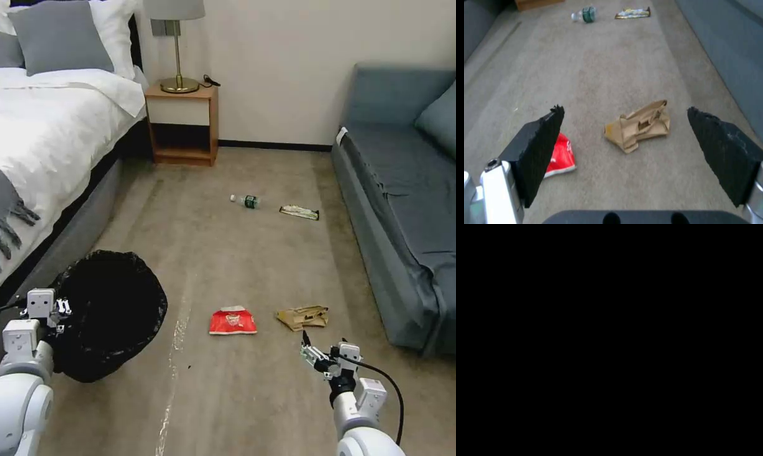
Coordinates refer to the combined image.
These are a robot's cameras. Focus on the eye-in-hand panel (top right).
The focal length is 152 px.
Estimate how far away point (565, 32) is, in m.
0.891
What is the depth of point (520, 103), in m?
0.582
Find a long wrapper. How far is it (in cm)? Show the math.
Pixel: (632, 12)
Opposite edges: (615, 15), (650, 12)
Span in the image = √((650 − 615)² + (15 − 12)²) = 35 px
Physical span ≈ 19.9 cm
Distance = focal length × physical span / span in the image = 152 × 19.9 / 35 = 86.4 cm
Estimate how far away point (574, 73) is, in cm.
63.9
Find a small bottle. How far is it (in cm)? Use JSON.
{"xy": [584, 14], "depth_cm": 87.9}
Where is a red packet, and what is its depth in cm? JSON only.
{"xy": [561, 155], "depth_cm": 38.4}
